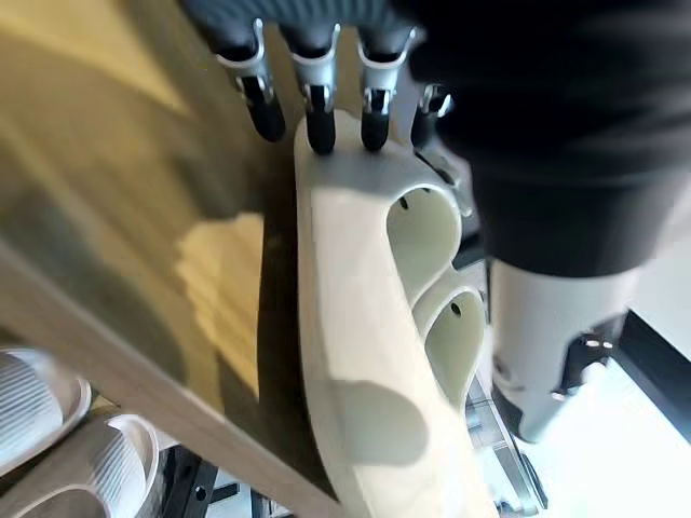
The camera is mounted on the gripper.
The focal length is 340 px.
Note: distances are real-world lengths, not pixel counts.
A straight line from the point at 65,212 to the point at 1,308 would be 24 millimetres long.
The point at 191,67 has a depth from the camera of 160 millimetres.
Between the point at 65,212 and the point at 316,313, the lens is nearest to the point at 65,212.
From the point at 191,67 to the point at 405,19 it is 141 millimetres.
